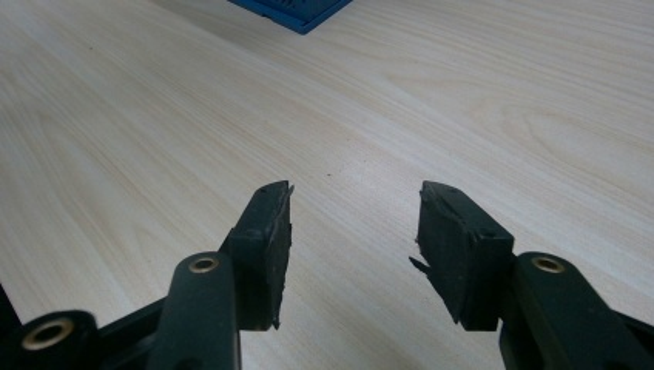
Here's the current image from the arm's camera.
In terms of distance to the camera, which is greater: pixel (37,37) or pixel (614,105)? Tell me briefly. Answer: When pixel (37,37) and pixel (614,105) are compared by camera distance, the farther is pixel (37,37).
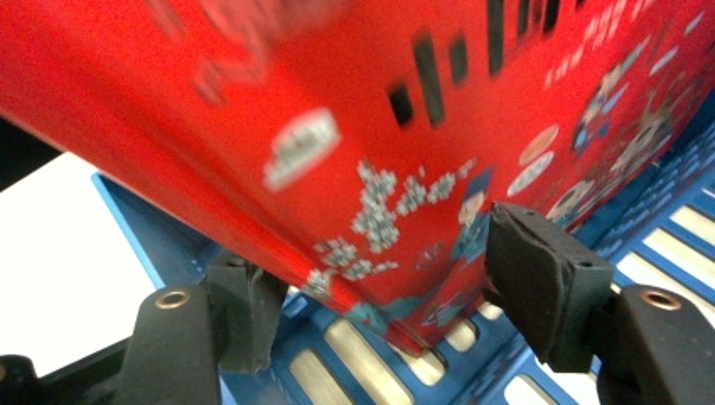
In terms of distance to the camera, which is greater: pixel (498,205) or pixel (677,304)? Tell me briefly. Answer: When pixel (498,205) and pixel (677,304) are compared by camera distance, the farther is pixel (498,205).
